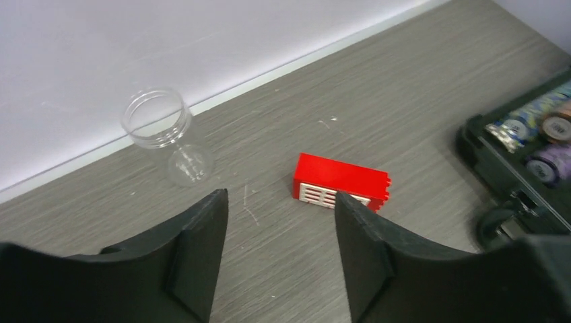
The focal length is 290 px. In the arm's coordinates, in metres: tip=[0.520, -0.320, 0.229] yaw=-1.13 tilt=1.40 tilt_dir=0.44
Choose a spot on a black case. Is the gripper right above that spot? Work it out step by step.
Black case: at (532, 211)
Where the gripper would land: (286, 270)
Gap right in the picture ≈ 0.257 m
Gap up in the picture ≈ 0.047 m
Picture right, in the arm's axes = (cos(yaw), sin(yaw)) = (cos(-1.13), sin(-1.13)) = (0.427, -0.904)
Picture up, in the arm's axes = (-sin(yaw), cos(yaw)) = (0.904, 0.427)
Move = gap right · picture right + gap up · picture up = 0.257 · (0.427, -0.904) + 0.047 · (0.904, 0.427) = (0.152, -0.212) m
Goal = tip + move = (0.520, -0.320) + (0.152, -0.212) = (0.672, -0.532) m
Length of the move = √(0.152² + (-0.212)²) = 0.261 m
Lined up (within 0.02 m)? 0.261 ≥ 0.02, so no
